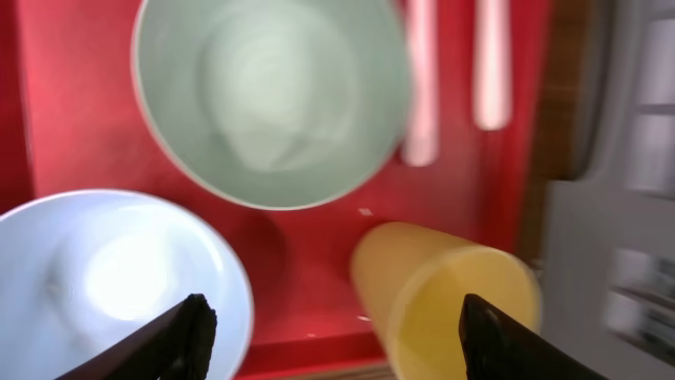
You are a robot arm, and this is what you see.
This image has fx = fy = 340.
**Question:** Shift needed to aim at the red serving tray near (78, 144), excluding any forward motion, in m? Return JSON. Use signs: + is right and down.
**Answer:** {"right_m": -0.131, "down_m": -0.018}

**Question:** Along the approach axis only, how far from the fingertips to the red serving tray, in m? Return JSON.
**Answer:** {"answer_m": 0.093}

